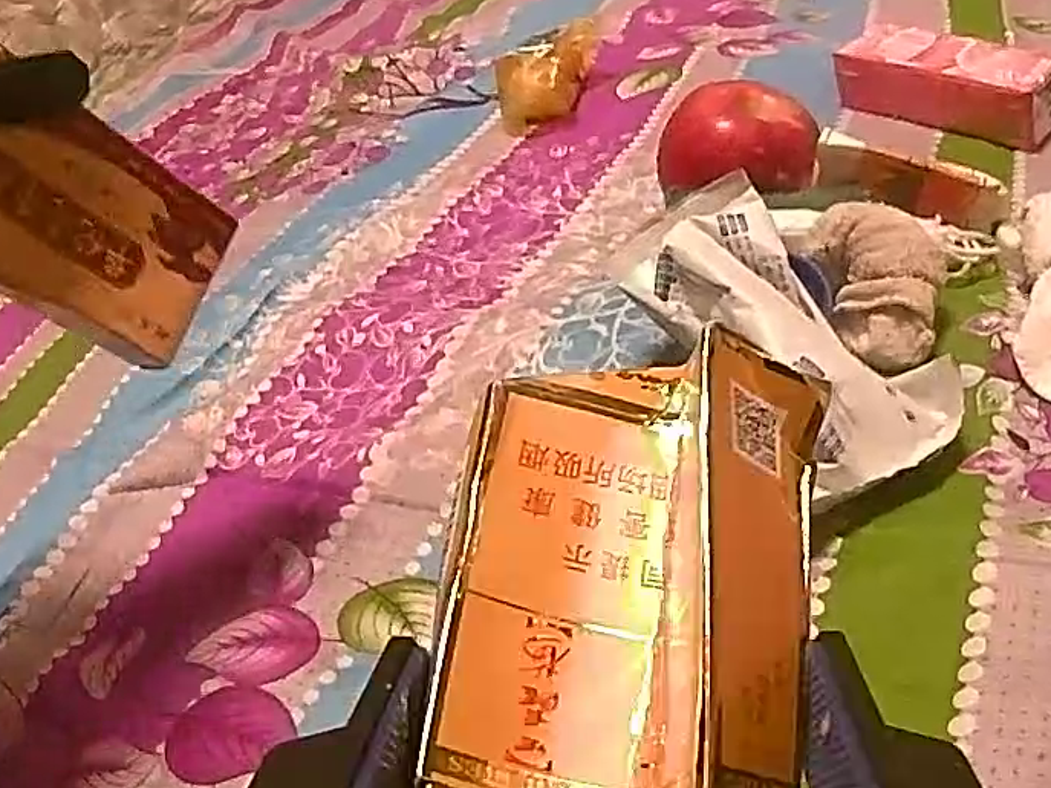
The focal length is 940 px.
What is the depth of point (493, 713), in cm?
10.6
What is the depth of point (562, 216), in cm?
47.6
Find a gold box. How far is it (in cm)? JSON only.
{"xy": [618, 600], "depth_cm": 11.3}
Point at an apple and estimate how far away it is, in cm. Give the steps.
Pixel: (741, 136)
Opposite edges: (658, 142), (819, 133)
Apparent size = √((819 − 658)² + (142 − 133)²) = 161 px
Real size ≈ 7.5 cm
Distance from the camera = focal length × real size ÷ apparent size = 940 × 7.5 ÷ 161 = 43.8 cm
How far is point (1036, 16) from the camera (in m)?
0.594
